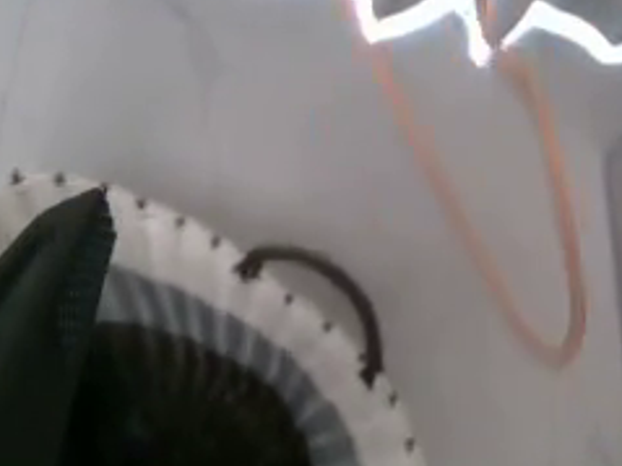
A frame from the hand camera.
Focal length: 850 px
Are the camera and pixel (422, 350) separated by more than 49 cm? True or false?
True.
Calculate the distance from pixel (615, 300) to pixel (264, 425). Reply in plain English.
Just about 59.9 cm.
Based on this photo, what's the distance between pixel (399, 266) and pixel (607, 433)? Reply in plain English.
Roughly 38.4 cm in a straight line.
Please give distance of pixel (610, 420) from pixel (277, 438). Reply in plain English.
They're about 51.8 cm apart.
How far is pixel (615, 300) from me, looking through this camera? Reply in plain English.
About 126.2 cm.
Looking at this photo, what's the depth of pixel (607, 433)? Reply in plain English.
Estimated at 118.4 cm.
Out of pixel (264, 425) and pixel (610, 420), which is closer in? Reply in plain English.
Should be pixel (264, 425).
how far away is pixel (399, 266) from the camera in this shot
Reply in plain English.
Maybe 120.9 cm.
